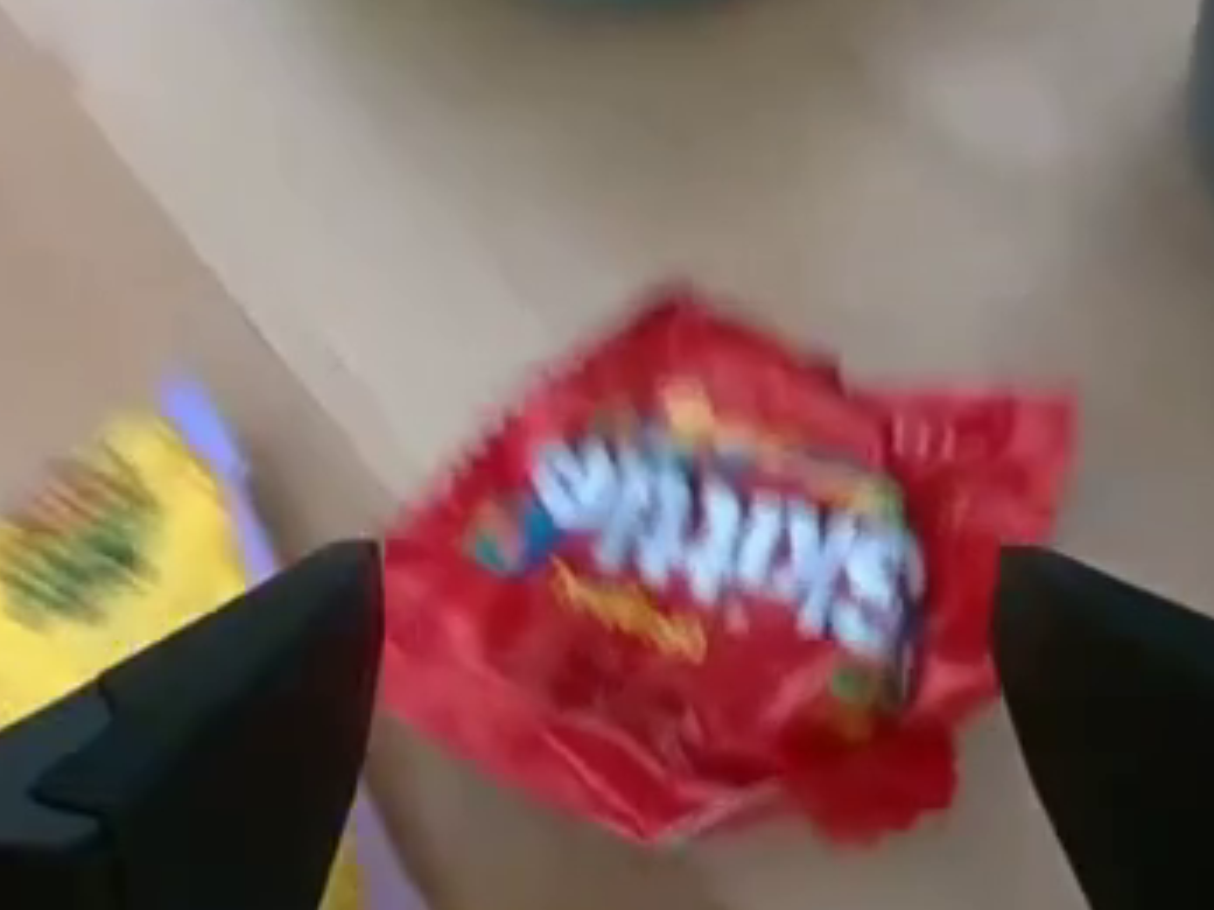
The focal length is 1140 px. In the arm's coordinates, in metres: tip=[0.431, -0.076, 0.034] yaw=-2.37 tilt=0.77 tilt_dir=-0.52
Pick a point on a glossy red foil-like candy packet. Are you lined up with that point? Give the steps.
Glossy red foil-like candy packet: at (694, 561)
Spot straight below the gripper: (723, 611)
Error right in the picture ~ -0.004 m
Error up in the picture ~ 0.006 m
Picture right, in the arm's axes = (cos(yaw), sin(yaw)) = (cos(-2.37), sin(-2.37)) = (-0.717, -0.697)
Picture up, in the arm's axes = (-sin(yaw), cos(yaw)) = (0.697, -0.717)
Move = error right * picture right + error up * picture up = -0.004 * (-0.717, -0.697) + 0.006 * (0.697, -0.717) = (0.007, -0.002) m
New position = tip + move = (0.431, -0.076) + (0.007, -0.002) = (0.438, -0.078) m
Distance to move = sqrt(0.007**2 + (-0.002)**2) = 0.007 m
Lined up (within 0.02 m)? 0.007 < 0.02, so yes
